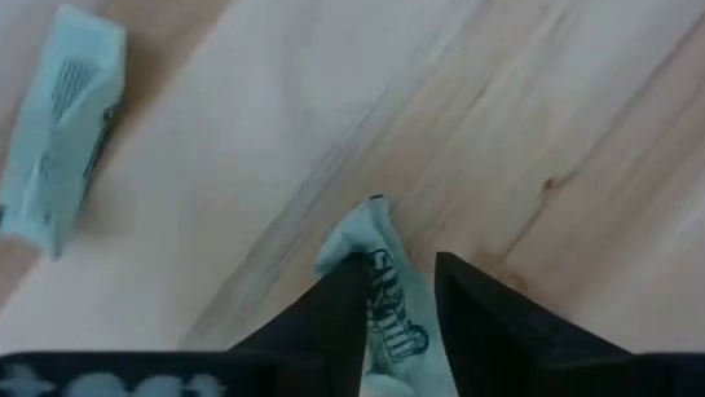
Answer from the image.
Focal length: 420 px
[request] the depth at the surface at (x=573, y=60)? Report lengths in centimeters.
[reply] 10.8 centimeters
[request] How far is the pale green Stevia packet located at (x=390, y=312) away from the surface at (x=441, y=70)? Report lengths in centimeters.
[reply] 6.4 centimeters
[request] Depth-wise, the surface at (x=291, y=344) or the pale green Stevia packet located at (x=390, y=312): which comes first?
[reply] the surface at (x=291, y=344)
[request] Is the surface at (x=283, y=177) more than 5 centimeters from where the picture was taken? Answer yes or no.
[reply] yes
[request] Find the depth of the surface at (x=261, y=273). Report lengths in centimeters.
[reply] 11.5 centimeters
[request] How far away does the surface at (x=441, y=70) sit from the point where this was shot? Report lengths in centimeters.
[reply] 10.9 centimeters
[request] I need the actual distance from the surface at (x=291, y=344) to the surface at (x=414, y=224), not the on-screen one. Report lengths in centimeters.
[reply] 6.0 centimeters
